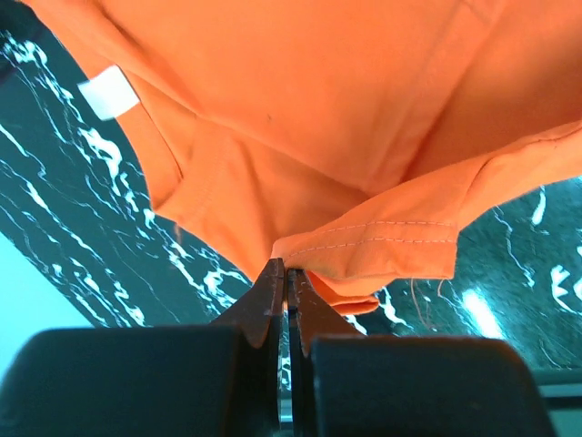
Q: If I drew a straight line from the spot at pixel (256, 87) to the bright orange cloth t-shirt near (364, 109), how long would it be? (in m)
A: 0.062 m.
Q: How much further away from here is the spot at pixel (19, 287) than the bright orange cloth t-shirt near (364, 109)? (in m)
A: 0.252 m.
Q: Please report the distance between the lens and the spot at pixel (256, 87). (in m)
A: 0.201 m.
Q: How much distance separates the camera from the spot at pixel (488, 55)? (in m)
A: 0.161 m.
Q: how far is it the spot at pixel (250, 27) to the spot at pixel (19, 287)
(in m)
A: 0.452 m.
